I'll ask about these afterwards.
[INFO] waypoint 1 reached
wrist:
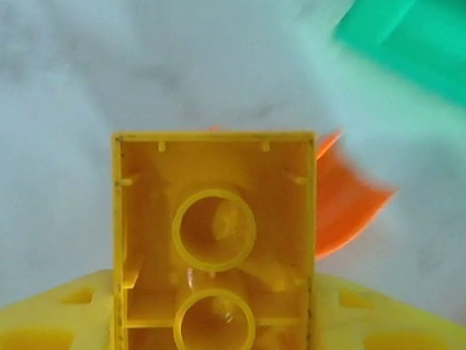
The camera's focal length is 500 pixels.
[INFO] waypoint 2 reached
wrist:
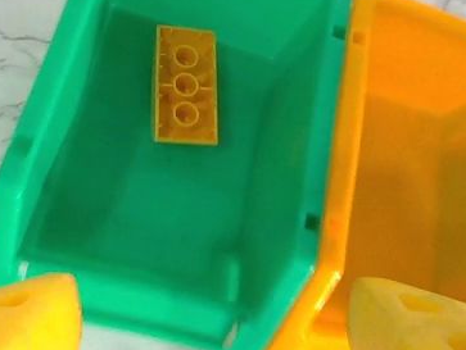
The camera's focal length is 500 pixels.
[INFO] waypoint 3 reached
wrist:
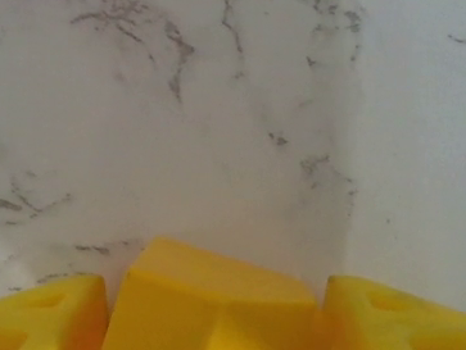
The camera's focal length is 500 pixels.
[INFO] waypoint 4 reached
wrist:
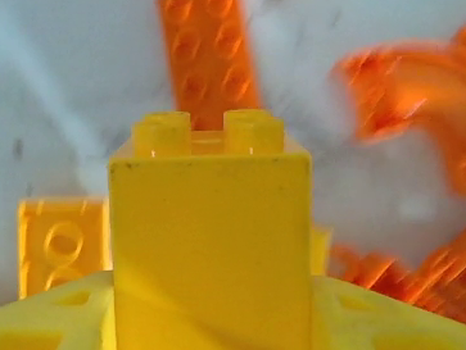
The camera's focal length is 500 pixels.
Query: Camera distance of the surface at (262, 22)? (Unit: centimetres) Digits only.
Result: 19.7
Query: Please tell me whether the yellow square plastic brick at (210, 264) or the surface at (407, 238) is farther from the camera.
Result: surface at (407, 238)
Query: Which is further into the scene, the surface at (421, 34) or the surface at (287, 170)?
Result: surface at (421, 34)
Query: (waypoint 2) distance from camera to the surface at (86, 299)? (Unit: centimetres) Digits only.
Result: 20.6
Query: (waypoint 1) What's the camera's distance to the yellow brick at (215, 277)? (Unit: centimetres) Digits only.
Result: 8.3
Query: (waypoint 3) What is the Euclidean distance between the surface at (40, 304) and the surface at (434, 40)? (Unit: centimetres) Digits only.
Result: 8.5
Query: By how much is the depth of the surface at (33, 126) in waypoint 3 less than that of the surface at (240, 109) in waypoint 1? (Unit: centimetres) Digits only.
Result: 10.1
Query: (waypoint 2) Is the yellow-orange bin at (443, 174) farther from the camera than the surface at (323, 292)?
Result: Yes.
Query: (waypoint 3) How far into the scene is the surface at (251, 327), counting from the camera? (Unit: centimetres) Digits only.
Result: 7.5
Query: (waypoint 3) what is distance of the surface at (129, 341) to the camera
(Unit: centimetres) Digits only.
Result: 7.3
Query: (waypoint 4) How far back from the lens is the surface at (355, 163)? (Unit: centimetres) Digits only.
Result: 20.2
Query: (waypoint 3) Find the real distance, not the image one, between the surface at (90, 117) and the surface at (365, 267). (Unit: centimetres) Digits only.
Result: 5.9
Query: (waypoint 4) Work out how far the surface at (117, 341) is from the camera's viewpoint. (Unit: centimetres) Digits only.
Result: 8.7
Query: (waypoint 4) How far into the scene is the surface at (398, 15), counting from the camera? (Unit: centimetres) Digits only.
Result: 20.2
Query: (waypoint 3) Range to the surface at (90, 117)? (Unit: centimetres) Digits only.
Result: 9.4
